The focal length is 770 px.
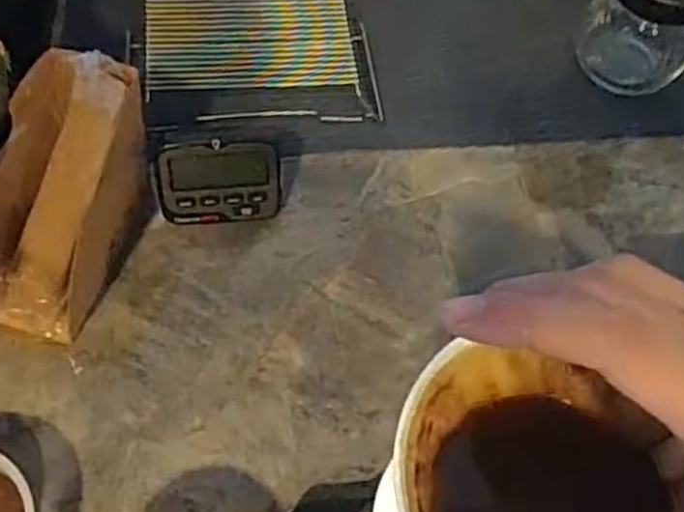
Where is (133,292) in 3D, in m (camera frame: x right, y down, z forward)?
(-0.138, 0.024, 0.506)

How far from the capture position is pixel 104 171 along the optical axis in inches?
17.25

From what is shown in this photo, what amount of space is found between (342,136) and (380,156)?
33 millimetres

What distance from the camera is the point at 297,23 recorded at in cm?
59.2

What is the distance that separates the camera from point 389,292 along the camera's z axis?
1.719 ft

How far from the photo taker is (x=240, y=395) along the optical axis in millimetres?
476

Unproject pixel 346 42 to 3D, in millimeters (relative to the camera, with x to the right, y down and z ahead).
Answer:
(4, -165, 591)

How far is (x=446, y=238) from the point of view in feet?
1.802

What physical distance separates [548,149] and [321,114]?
17.5 cm

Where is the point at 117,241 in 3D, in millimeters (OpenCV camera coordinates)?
(-148, -9, 504)

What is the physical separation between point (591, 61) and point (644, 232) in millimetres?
164

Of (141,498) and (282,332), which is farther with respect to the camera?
(282,332)

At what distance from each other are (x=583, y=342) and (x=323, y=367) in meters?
0.302

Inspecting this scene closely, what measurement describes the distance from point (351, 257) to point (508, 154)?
0.499 feet

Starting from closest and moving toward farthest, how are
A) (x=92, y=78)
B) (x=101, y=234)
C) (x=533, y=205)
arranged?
(x=92, y=78) < (x=101, y=234) < (x=533, y=205)

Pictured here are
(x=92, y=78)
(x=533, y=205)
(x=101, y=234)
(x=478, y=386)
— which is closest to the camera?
(x=478, y=386)

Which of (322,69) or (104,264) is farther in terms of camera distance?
(322,69)

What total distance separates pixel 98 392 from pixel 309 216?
7.30 inches

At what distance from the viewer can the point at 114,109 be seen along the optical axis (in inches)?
17.22

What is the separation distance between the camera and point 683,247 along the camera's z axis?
562 mm

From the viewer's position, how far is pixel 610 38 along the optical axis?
0.658 m

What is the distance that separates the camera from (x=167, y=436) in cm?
46.0

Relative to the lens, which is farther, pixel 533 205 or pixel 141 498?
pixel 533 205
